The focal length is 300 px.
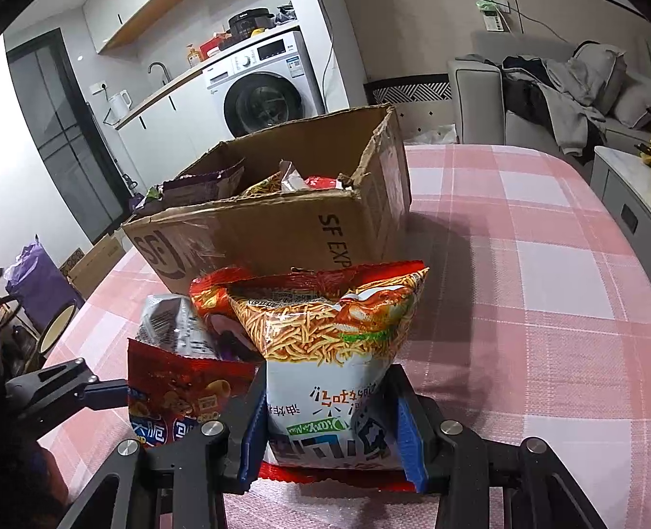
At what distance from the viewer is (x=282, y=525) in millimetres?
119

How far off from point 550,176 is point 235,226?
42.7cm

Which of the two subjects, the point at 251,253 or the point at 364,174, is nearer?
the point at 364,174

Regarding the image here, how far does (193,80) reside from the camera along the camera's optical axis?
1921 mm

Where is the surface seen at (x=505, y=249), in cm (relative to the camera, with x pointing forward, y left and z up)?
(24.3, -16.9, 1.9)

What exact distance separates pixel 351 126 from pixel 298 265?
0.597 ft

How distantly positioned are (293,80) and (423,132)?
123.6 centimetres

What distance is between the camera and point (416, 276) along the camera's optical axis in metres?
0.112

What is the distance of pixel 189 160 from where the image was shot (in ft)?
8.277

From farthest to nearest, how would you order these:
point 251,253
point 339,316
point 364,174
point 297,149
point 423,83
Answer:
1. point 423,83
2. point 297,149
3. point 251,253
4. point 364,174
5. point 339,316

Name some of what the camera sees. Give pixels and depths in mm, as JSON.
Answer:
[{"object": "washing machine", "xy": [264, 97], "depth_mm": 1844}, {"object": "sofa", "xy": [479, 102], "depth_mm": 1072}, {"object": "pink checked cloth", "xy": [557, 304], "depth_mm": 181}]

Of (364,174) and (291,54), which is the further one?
(291,54)

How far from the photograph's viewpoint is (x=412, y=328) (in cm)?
20.7

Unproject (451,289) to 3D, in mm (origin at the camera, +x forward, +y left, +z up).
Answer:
(225, -102, -18)

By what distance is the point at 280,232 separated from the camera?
16.4 cm

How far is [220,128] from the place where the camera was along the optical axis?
2.190m

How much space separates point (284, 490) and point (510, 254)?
26.5 cm

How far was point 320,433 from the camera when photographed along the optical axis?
0.282 ft
